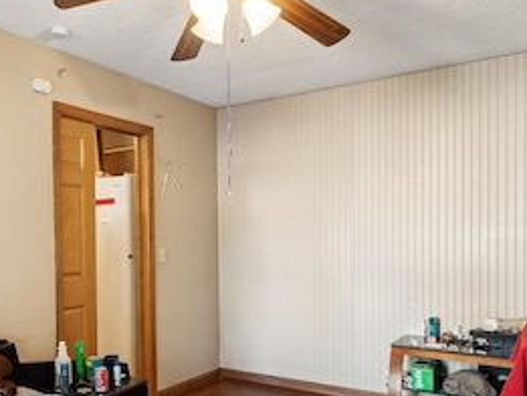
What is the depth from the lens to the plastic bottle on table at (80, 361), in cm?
293.0
